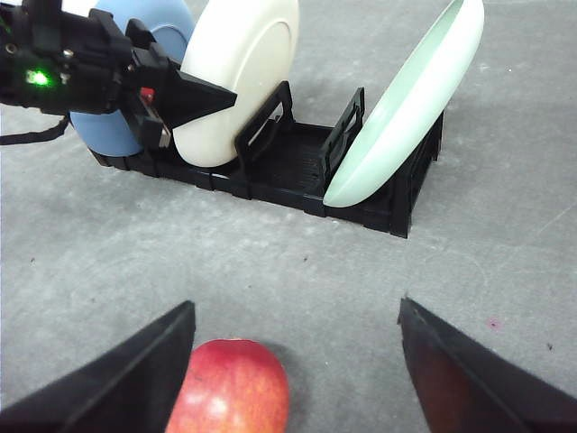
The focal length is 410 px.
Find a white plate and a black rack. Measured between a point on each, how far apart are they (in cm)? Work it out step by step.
White plate: at (241, 50), depth ≈ 31.8 cm
Black rack: at (287, 162), depth ≈ 45.2 cm
Gap in the image plane ≈ 7.7 cm
Depth gap = 45.2 − 31.8 = 13.4 cm
Distance = √(gap in the image plane² + depth gap²) = √(7.7² + 13.4²) = 15.5 cm
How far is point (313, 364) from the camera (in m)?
0.306
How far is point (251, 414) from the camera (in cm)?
23.1
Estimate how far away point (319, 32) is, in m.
0.648
